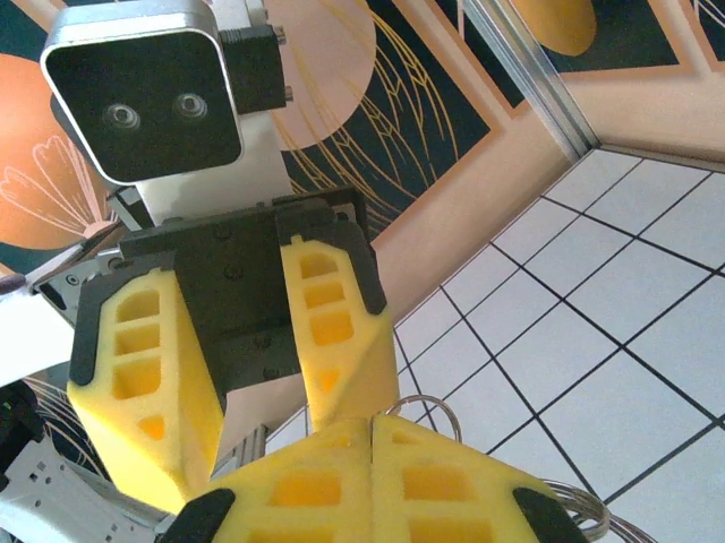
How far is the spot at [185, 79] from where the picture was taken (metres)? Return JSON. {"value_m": 0.117}
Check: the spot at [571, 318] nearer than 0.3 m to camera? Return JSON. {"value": false}
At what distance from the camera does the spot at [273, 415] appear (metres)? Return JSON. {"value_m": 0.823}
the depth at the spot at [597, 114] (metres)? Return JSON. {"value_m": 0.623}
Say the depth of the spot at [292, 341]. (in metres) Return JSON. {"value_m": 0.172}
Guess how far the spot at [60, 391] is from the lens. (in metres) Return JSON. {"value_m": 0.721}
